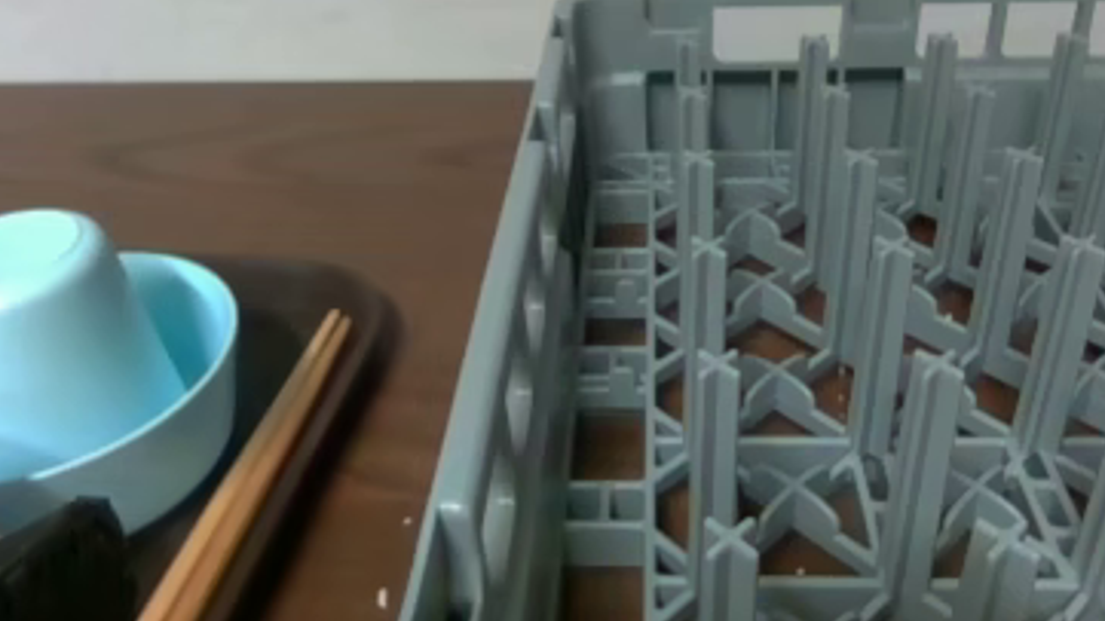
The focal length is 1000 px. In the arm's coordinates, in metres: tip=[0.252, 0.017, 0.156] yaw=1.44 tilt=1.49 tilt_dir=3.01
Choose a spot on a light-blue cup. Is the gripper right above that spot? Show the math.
Light-blue cup: pixel (47, 371)
Where the gripper would land: below the image
Error right in the image ≈ -0.174 m
Error up in the image ≈ 0.172 m
Image right, in the arm's axes = (cos(yaw), sin(yaw)) = (cos(1.44), sin(1.44)) = (0.130, 0.991)
Image up, in the arm's axes = (-sin(yaw), cos(yaw)) = (-0.991, 0.130)
Move = error right × image right + error up × image up = -0.174 × (0.130, 0.991) + 0.172 × (-0.991, 0.130) = (-0.193, -0.150) m
New position = tip + move = (0.252, 0.017) + (-0.193, -0.150) = (0.059, -0.133) m
Length of the move = √((-0.193)² + (-0.150)²) = 0.244 m
Lined up (within 0.02 m)? 0.244 ≥ 0.02, so no
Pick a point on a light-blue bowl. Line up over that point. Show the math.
Light-blue bowl: pixel (142, 469)
Where the gripper would land: below the image
Error right in the image ≈ -0.148 m
Error up in the image ≈ 0.159 m
Image right, in the arm's axes = (cos(yaw), sin(yaw)) = (cos(1.44), sin(1.44)) = (0.130, 0.991)
Image up, in the arm's axes = (-sin(yaw), cos(yaw)) = (-0.991, 0.130)
Move = error right × image right + error up × image up = -0.148 × (0.130, 0.991) + 0.159 × (-0.991, 0.130) = (-0.177, -0.126) m
New position = tip + move = (0.252, 0.017) + (-0.177, -0.126) = (0.075, -0.109) m
Length of the move = √((-0.177)² + (-0.126)²) = 0.217 m
Lined up before moving (within 0.02 m)? 0.217 ≥ 0.02, so no
